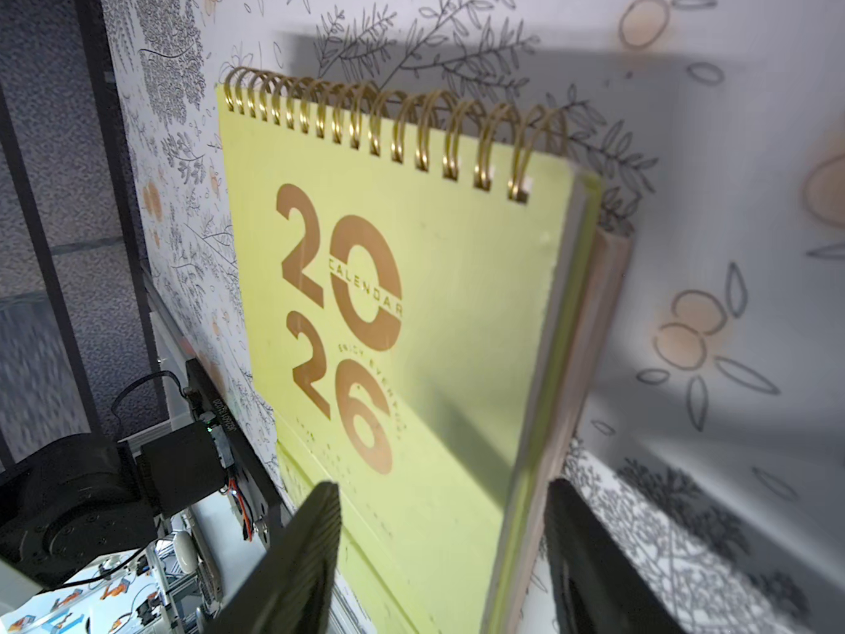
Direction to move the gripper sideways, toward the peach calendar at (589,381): right.
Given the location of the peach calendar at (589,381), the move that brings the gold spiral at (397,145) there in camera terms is 1.8 in right, 2.0 in down and 0.4 in forward.
